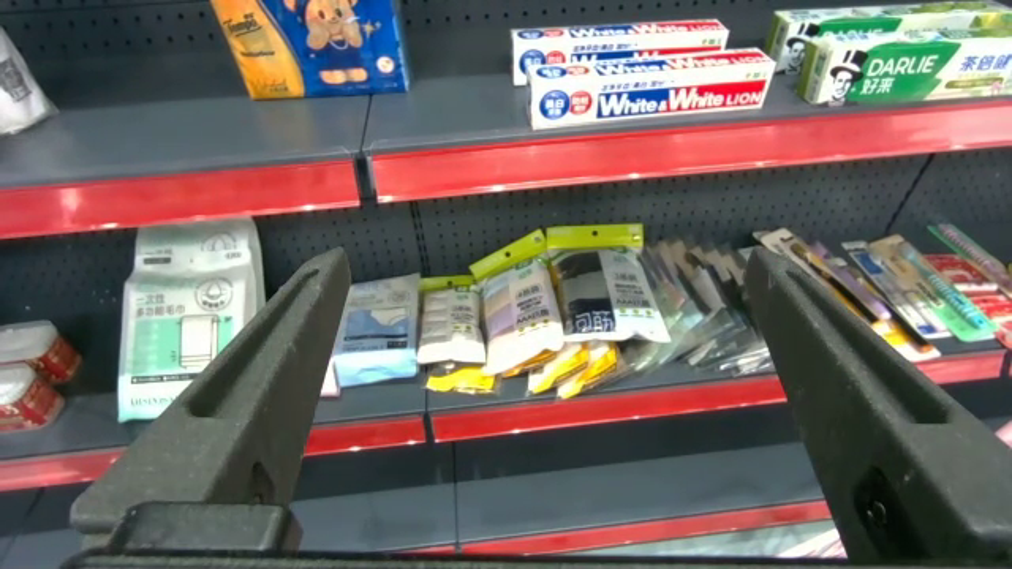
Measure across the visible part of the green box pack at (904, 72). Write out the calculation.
Actual size ≈ 5.7 cm
Edges: (903, 33), (906, 100)
Size in the image = sqrt((906 - 903)^2 + (100 - 33)^2) = 67 px
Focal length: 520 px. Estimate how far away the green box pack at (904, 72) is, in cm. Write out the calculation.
Depth = focal length * actual size / size in the image = 520 * 5.7 / 67 = 44.2 cm
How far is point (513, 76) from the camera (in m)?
0.521
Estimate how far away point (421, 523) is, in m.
0.985
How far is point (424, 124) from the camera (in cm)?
45.8
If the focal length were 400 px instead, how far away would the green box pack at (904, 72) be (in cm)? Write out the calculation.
Depth = focal length * actual size / size in the image = 400 * 5.7 / 67 = 34.0 cm
